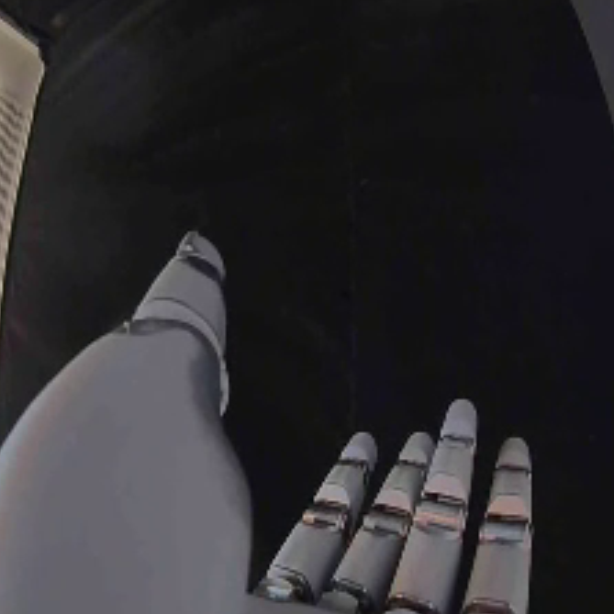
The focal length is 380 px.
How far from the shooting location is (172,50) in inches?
34.62

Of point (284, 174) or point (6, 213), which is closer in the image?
point (284, 174)

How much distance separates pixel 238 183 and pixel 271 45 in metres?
0.269

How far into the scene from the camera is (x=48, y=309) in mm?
965

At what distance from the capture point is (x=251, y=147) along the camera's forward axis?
70.9 cm

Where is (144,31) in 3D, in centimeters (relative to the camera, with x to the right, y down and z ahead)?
(-46.2, -70.0, 96.5)

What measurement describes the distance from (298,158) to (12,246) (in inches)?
50.28

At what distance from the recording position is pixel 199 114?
78.8 centimetres

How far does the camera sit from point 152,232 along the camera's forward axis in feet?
2.597

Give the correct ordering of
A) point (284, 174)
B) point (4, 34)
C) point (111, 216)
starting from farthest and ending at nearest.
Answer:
point (4, 34) > point (111, 216) > point (284, 174)

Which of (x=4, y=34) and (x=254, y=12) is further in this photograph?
(x=4, y=34)

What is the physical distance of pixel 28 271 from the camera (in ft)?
3.515

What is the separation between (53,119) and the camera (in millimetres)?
1170

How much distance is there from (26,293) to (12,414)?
358 millimetres

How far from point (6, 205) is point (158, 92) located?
948 millimetres

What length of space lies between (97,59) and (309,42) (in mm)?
862

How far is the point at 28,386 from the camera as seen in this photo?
0.968 metres

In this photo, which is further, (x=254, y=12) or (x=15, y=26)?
(x=15, y=26)

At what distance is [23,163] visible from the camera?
126.5 centimetres

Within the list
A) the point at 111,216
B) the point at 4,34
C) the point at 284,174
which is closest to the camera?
the point at 284,174

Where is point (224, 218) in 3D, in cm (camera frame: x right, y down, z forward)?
(-15.8, -14.1, 70.8)

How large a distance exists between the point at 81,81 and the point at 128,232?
70.1 centimetres

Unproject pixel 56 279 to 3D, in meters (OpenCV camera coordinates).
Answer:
(-0.762, -0.093, 0.968)
